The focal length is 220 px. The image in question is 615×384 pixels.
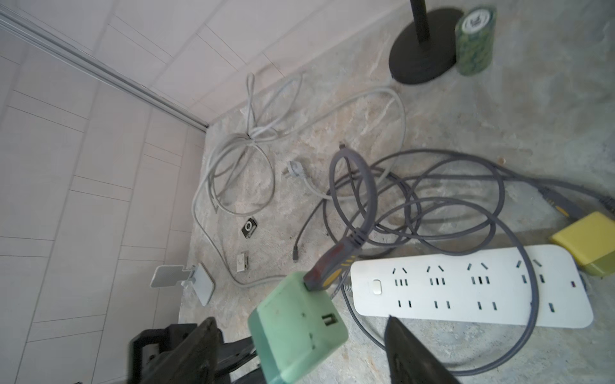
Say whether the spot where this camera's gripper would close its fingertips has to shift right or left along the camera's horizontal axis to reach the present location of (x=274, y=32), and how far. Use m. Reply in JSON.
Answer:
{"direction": "left", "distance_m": 0.053}

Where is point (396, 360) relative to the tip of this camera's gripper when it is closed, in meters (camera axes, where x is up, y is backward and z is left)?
(-0.005, 0.014, -0.037)

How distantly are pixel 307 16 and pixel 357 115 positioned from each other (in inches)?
8.68

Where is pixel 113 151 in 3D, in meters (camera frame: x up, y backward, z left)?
(0.139, -0.616, 0.528)

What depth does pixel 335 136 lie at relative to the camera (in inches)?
17.59

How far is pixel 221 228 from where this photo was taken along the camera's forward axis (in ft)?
2.070

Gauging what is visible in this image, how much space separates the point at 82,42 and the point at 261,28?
45.0 centimetres

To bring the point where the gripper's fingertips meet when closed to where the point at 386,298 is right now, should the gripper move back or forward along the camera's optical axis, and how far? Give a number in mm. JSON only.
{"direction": "forward", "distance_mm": 206}

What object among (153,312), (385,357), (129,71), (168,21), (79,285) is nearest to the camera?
(385,357)

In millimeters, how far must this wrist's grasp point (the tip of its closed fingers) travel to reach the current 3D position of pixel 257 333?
66

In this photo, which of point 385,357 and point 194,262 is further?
point 194,262

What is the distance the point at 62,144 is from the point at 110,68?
0.752 feet

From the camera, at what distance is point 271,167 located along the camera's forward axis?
542mm

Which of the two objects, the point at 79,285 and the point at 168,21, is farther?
the point at 79,285

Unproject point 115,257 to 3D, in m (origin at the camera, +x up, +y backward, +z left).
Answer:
(-0.141, -0.605, 0.513)

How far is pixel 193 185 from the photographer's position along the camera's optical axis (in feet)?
2.581

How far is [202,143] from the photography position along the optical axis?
0.819 metres

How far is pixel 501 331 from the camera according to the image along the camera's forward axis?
248 mm

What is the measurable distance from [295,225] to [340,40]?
398mm

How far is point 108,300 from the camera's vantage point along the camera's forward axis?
0.586m

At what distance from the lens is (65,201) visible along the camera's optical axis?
53.8 cm

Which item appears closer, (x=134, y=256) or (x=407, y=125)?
(x=407, y=125)

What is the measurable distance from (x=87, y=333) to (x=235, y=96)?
72.2 centimetres

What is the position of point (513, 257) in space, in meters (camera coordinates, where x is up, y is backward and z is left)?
(-0.054, -0.233, -0.235)

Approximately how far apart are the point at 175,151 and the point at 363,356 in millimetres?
771

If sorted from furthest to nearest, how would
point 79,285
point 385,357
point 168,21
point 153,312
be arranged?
point 153,312 → point 79,285 → point 168,21 → point 385,357

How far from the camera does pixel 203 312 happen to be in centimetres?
60.4
